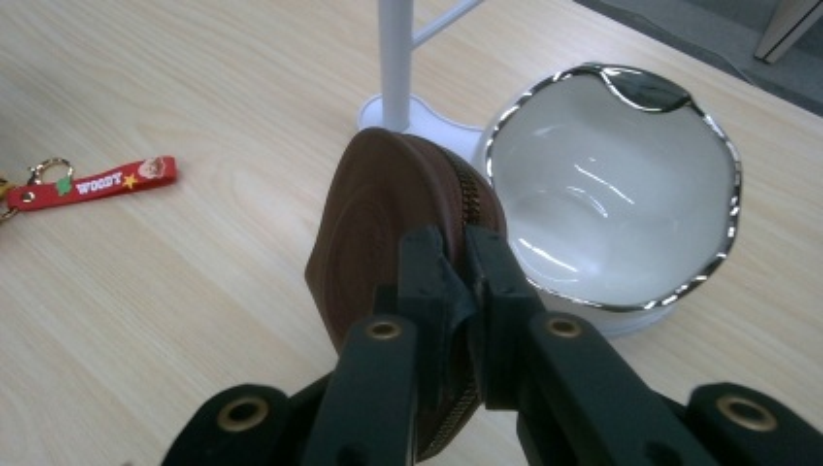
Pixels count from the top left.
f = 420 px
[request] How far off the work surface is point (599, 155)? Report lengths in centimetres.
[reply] 7 cm
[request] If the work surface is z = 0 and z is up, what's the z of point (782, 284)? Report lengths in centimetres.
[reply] 0 cm
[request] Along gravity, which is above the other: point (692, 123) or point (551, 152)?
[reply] point (692, 123)
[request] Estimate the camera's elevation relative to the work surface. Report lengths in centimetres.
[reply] 26 cm
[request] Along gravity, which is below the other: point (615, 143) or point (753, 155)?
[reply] point (753, 155)
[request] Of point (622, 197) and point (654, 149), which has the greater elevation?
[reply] point (654, 149)
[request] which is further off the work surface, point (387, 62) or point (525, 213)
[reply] point (387, 62)
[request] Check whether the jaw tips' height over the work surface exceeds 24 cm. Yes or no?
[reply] no
